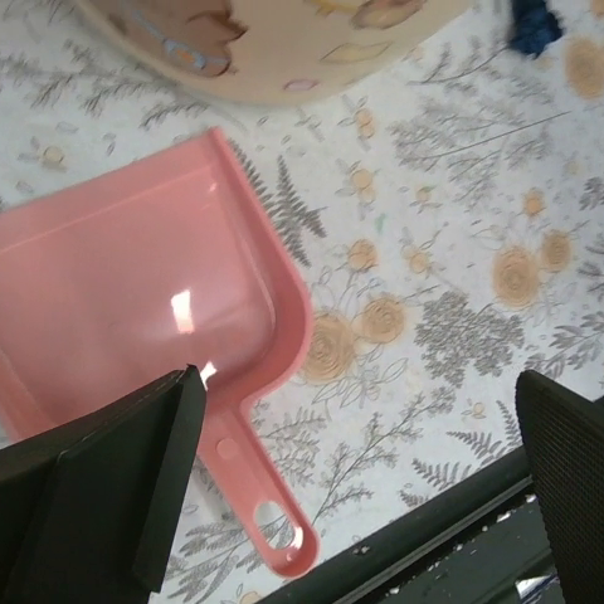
The side offset from the fingertips to the pink dustpan at (126,282) works out to 11 centimeters left.
Depth-wise, along the approach, the pink dustpan at (126,282) lies in front of the fingers by 9 centimeters.
